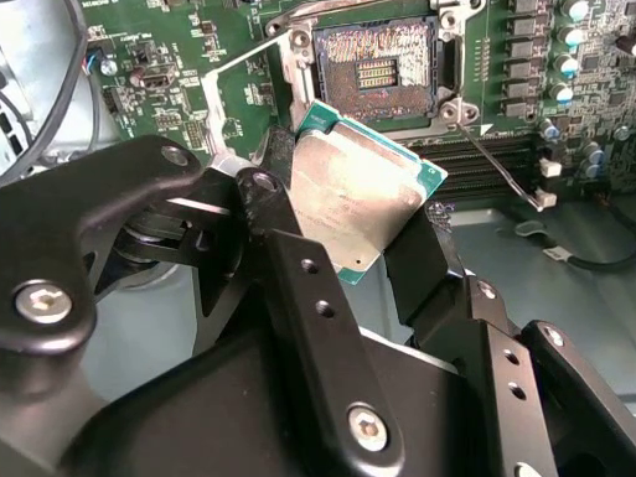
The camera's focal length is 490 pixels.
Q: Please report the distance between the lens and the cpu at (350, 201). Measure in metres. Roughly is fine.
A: 0.15 m
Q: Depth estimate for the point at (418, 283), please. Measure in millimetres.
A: 133 mm
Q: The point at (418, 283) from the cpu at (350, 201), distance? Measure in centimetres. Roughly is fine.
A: 3 cm
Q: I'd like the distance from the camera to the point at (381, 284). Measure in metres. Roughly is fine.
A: 0.26 m
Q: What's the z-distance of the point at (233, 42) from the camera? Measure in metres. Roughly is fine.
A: 0.24 m
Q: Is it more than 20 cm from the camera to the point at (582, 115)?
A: yes
